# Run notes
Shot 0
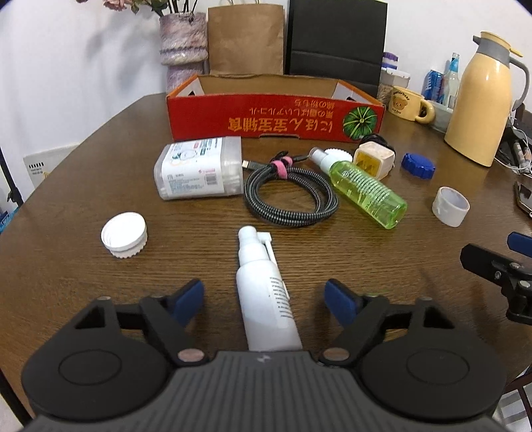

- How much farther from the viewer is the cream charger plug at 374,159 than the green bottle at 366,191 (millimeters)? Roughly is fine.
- About 49 mm.
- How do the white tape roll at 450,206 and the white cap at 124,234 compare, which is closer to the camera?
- Should be the white cap.
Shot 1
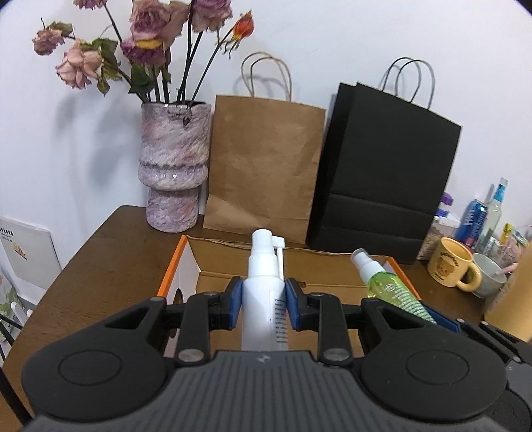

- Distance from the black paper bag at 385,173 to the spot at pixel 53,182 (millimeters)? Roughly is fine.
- Close to 822 mm.
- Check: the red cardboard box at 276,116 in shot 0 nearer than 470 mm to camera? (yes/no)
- yes
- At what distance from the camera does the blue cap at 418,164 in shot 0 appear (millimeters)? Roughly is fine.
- Somewhere near 298 mm.
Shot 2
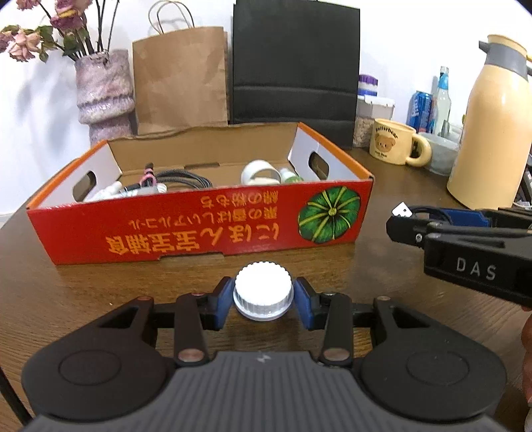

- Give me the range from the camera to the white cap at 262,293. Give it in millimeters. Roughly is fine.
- About 143 mm from the camera.
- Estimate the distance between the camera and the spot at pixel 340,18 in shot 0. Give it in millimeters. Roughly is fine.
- Roughly 452 mm.
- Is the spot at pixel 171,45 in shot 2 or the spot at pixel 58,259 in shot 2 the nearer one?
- That would be the spot at pixel 58,259 in shot 2.
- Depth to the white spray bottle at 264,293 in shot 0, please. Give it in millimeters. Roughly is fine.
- About 133 mm.
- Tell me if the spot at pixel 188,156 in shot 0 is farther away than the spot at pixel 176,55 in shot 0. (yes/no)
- no
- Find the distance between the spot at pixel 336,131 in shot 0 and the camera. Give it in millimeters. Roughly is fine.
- Maybe 351 mm.
